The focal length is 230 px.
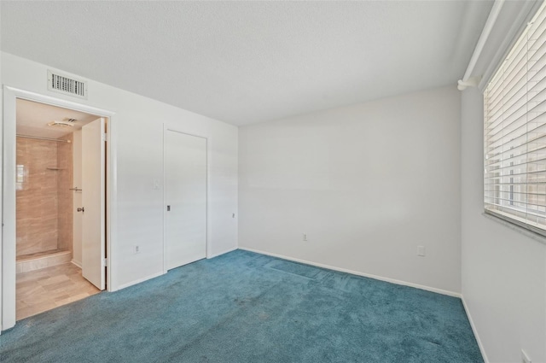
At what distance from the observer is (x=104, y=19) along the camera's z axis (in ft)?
5.24

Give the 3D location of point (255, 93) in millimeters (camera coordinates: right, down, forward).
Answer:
(-221, -1108, 2895)

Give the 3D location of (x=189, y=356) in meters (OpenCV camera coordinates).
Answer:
(-0.62, 1.30, 1.70)

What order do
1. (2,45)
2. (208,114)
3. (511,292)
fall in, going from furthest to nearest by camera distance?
(208,114)
(2,45)
(511,292)

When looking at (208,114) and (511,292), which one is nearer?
(511,292)

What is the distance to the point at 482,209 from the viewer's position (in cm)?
188

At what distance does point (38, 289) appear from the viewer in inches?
111

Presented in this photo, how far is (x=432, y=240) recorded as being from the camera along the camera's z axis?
8.92ft

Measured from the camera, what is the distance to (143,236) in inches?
119

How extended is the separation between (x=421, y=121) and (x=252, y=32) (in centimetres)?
226

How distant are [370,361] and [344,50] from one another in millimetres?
2424

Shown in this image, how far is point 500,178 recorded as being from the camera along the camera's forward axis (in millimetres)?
1596

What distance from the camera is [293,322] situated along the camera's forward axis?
83.0 inches

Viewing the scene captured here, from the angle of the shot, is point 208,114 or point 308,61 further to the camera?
point 208,114

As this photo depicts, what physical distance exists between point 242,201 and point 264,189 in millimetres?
592

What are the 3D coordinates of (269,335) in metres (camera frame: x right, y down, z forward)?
(-0.03, 1.30, 1.94)

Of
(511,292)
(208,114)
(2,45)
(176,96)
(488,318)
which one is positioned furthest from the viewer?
(208,114)

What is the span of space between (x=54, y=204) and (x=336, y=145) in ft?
17.4

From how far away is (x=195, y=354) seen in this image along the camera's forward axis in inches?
67.9

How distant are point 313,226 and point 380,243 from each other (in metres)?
0.98

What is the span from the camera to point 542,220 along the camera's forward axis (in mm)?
1071

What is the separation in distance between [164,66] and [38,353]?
2.56m

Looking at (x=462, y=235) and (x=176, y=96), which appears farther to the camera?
(x=176, y=96)
